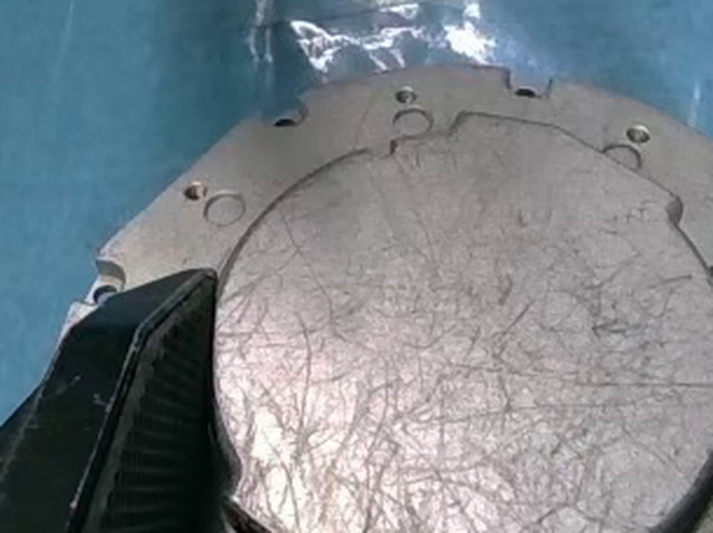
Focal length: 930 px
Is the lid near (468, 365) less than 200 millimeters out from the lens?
Yes
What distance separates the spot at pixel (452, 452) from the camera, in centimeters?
9.0 centimeters
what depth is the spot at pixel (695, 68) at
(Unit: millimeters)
184 millimeters
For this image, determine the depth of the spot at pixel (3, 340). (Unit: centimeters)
16.3 centimeters
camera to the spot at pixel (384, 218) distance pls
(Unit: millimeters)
107 millimeters
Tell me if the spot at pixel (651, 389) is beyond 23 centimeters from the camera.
No
